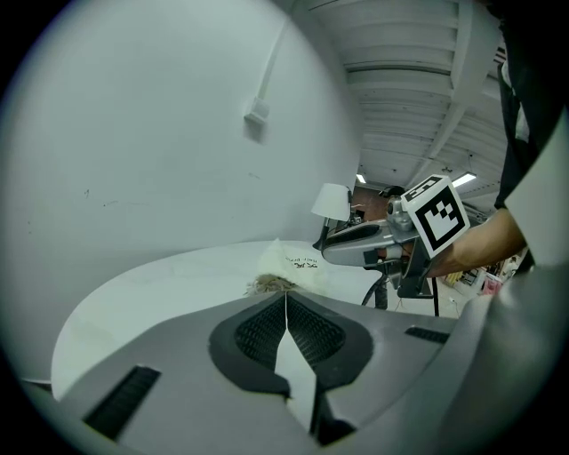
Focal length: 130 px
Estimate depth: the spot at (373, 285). 44.9 centimeters
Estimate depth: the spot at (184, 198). 37.5 centimeters
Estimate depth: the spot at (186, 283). 29.0 centimeters
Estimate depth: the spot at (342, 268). 55.2 centimeters
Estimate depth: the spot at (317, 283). 31.2 centimeters
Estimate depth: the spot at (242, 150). 47.7 centimeters
